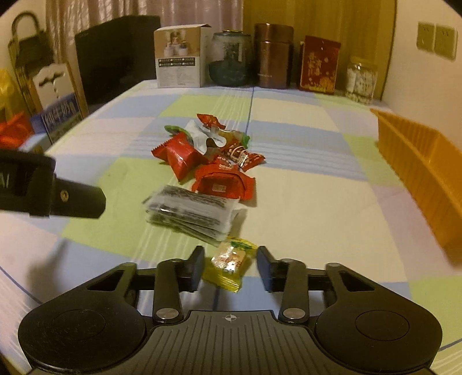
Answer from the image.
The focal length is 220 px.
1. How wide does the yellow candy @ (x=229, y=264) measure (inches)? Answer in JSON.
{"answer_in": 1.1}
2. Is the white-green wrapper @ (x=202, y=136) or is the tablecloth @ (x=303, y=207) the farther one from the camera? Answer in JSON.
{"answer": "white-green wrapper"}
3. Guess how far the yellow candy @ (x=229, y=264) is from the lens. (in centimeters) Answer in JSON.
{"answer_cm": 15.4}
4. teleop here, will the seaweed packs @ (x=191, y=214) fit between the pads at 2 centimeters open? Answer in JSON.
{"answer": false}
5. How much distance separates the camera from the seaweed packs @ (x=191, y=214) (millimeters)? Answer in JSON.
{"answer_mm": 183}
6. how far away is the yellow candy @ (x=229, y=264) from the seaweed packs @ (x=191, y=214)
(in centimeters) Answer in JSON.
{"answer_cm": 5.5}
